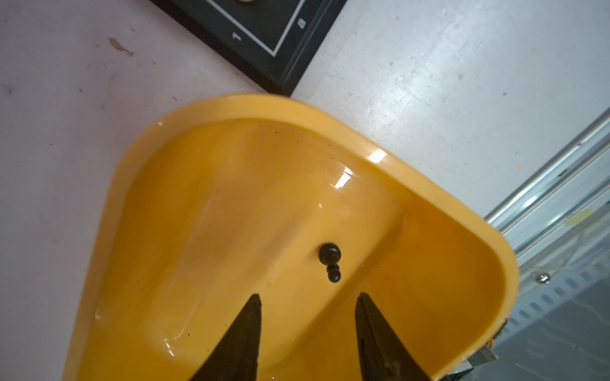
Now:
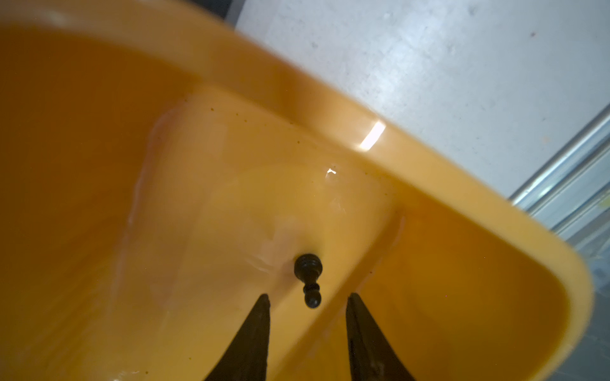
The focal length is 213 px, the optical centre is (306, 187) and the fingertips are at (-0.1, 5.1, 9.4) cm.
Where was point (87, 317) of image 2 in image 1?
[156, 292]
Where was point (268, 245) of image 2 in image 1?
[298, 235]
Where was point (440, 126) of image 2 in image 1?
[436, 153]
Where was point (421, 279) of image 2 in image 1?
[417, 267]
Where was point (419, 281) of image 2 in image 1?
[416, 268]
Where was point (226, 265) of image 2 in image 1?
[265, 247]
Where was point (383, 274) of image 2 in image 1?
[388, 266]
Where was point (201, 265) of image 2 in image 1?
[246, 246]
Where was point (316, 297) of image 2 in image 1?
[337, 274]
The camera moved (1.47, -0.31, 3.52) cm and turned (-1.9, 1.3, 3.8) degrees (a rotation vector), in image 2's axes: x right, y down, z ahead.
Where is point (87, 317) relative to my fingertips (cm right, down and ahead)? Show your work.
In image 1: (156, 292)
Lens distortion: small
Without the rotation = (156, 292) rotated by (1.9, -1.3, -3.8) degrees = (158, 295)
Disparity in x = 158 − 87 = 71 px
Pixels from centre = 158 − 306 = -148 px
Depth = (focal length × move right − pixels from centre × move ahead) / disparity = (213 × 1.47 − (-148) × 3.52) / 71 = (313.11 − (-520.96)) / 71 = 834.07 / 71 = 11.7 cm
Right of the camera ≈ -12.1 cm
Down from the camera ≈ 6.7 cm
From the fingertips = (right, down, depth) − fingertips = (-12.1, 6.7, 11.7) − (-0.1, 5.1, 9.4) = (-12.0, 1.6, 2.3) cm
Would closing now pinch that exact spot? no
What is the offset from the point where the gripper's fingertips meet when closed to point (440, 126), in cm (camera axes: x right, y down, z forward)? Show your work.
In image 1: (436, 153)
Lens distortion: small
Without the rotation = (436, 153) rotated by (1.9, -1.3, -3.8) degrees = (428, 138)
Disparity in x = 428 − 440 = -12 px
Pixels from centre = 428 − 306 = 122 px
Depth = (focal length × move right − pixels from centre × move ahead) / disparity = (213 × 1.47 − 122 × 3.52) / (-12) = (313.11 − 429.44) / (-12) = -116.33 / (-12) = 9.7 cm
Right of the camera ≈ 6.1 cm
Down from the camera ≈ -2.6 cm
From the fingertips = (right, down, depth) − fingertips = (6.1, -2.6, 9.7) − (-0.1, 5.1, 9.4) = (6.2, -7.7, 0.3) cm
Would closing now pinch that exact spot? no
